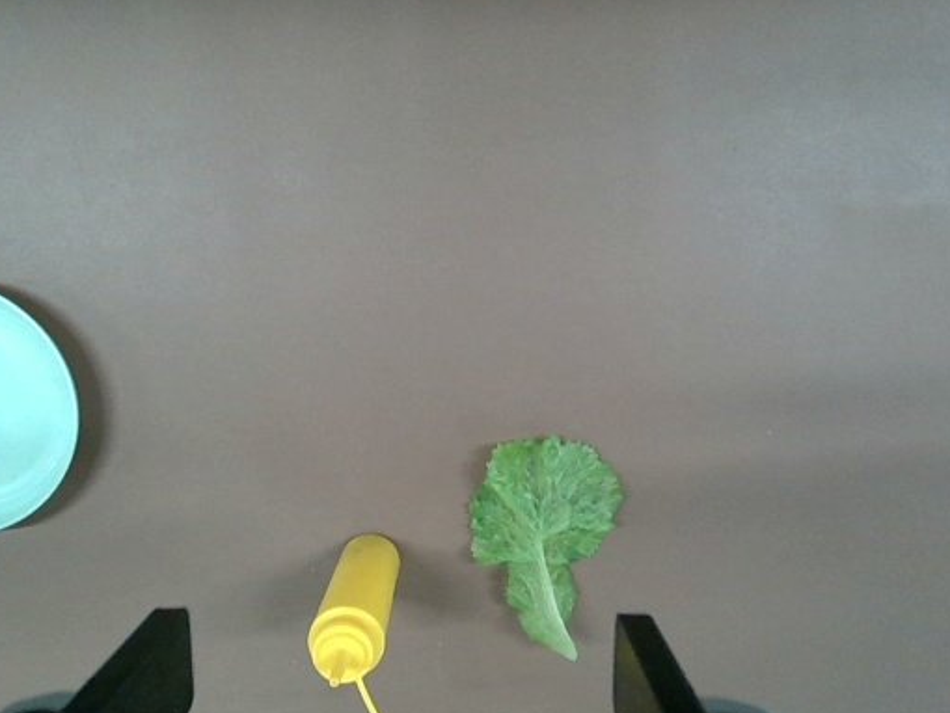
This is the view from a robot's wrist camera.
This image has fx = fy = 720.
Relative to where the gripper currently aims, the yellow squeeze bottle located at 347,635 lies 5.3cm to the left and 13.1cm down.
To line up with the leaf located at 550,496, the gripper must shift right.
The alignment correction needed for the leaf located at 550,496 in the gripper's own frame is 8.6cm to the right and 8.3cm down.
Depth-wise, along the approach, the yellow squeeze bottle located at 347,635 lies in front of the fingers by 25.3cm.
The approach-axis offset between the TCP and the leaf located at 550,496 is 38.1cm.
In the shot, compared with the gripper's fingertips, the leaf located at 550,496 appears higher.
